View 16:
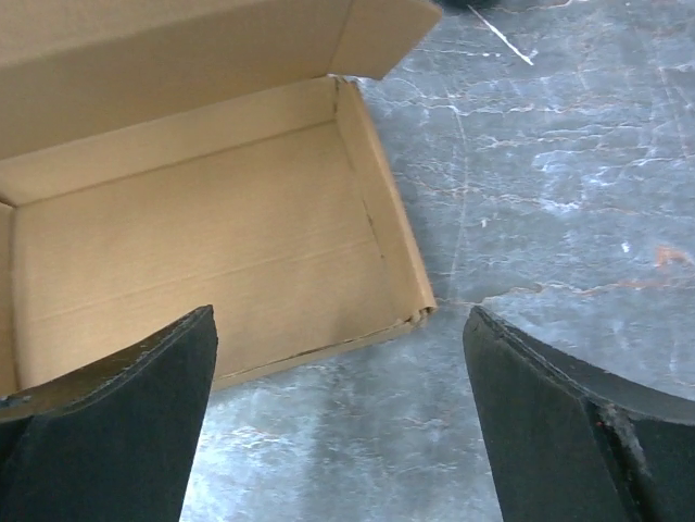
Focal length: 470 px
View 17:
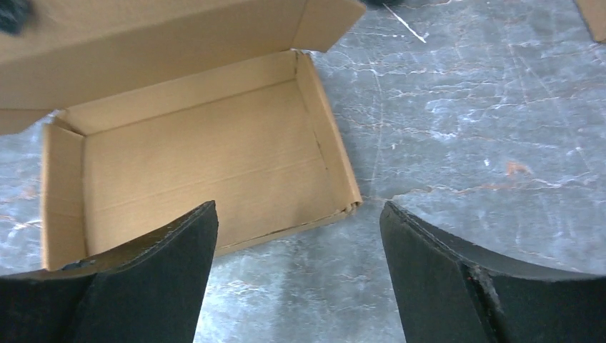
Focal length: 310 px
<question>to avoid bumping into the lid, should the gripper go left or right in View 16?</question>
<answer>right</answer>
